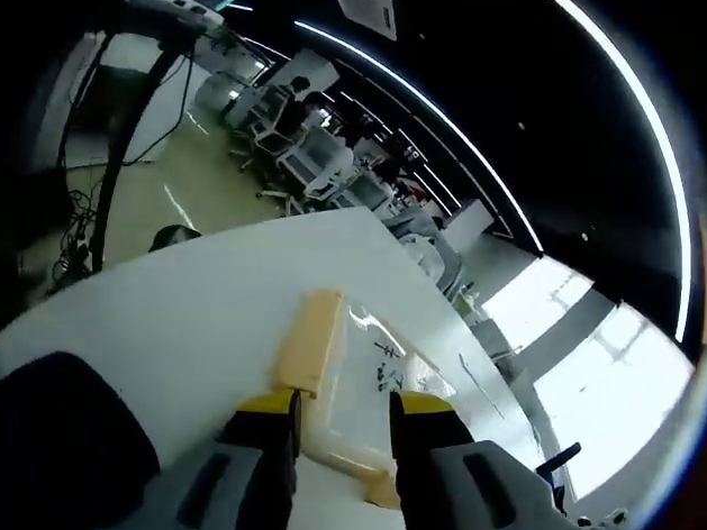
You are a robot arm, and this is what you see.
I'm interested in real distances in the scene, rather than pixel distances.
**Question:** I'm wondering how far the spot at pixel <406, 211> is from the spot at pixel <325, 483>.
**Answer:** 1.25 m.

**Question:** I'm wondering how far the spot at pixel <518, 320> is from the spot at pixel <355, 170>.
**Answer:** 3.32 m.

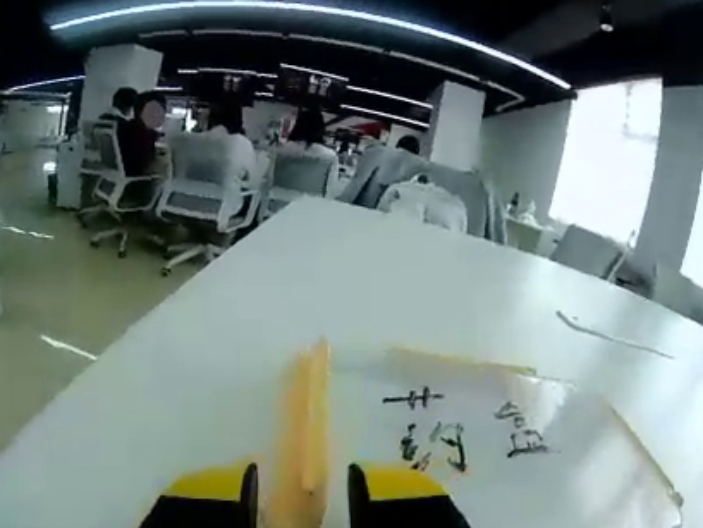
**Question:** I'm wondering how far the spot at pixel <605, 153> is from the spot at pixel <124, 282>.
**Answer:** 4.50 m.

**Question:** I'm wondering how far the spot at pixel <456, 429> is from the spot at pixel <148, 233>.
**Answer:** 2.69 m.

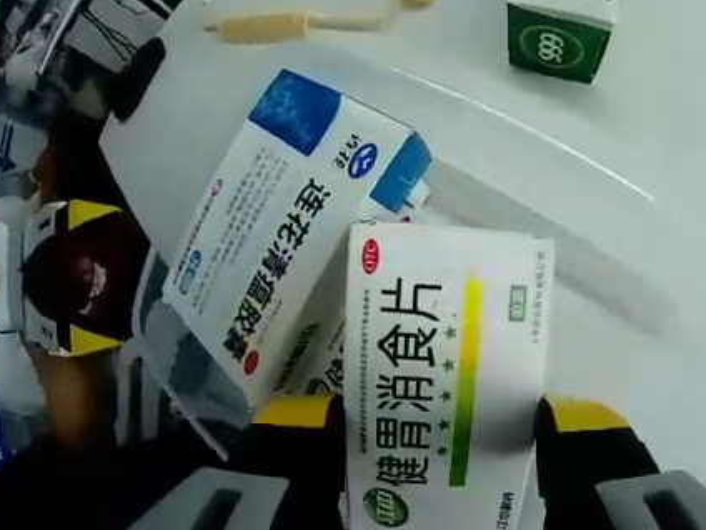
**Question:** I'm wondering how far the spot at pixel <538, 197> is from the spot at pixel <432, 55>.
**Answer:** 0.10 m.

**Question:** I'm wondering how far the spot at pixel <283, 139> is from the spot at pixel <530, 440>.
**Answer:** 0.14 m.

